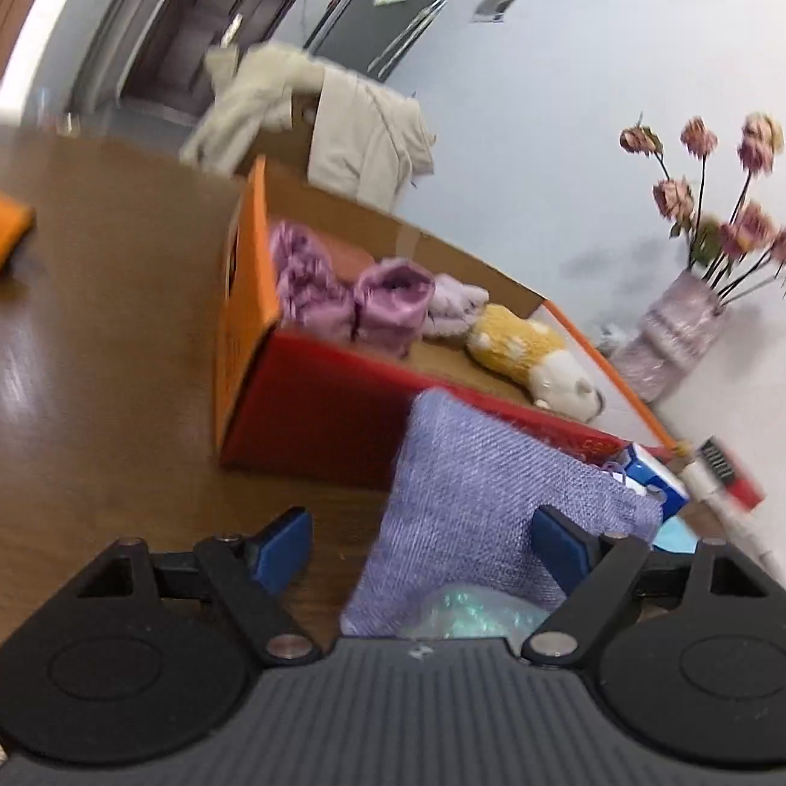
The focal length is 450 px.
**Estimate the true distance between the lilac cloth at (393, 293) and the orange-rimmed cardboard box at (302, 405). Roughly is fine.**
From the lilac cloth at (393, 293) to the orange-rimmed cardboard box at (302, 405) it is 0.13m.

**If you measured the yellow soft toy at (523, 350) with a tape, what would you get along its longest side? Roughly is fine.**
A ruler laid along the yellow soft toy at (523, 350) would read about 0.13m.

**what is distance of the orange-rimmed cardboard box at (302, 405) to the camera
Roughly is fine.**
The orange-rimmed cardboard box at (302, 405) has a depth from the camera of 0.15m.

